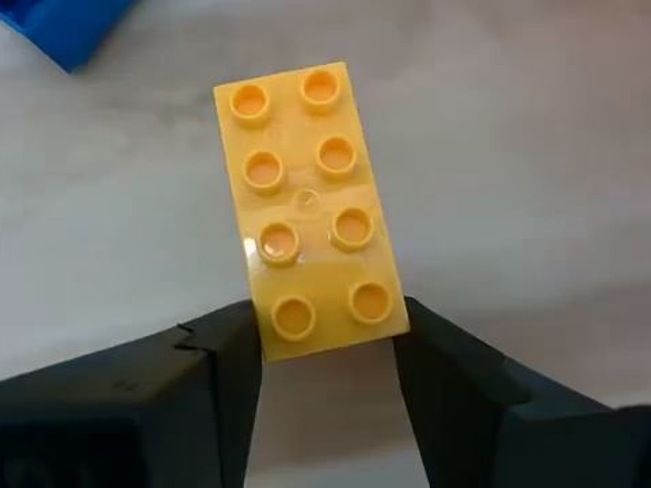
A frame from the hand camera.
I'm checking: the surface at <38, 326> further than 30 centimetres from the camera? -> no
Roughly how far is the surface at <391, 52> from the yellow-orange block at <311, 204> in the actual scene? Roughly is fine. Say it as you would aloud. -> ten centimetres
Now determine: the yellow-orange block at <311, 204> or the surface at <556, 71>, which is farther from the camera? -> the surface at <556, 71>
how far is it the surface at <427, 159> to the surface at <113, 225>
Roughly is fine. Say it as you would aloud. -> twelve centimetres
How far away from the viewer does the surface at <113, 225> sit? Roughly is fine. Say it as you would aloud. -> sixteen centimetres
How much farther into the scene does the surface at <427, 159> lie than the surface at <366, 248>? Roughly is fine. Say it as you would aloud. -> seven centimetres
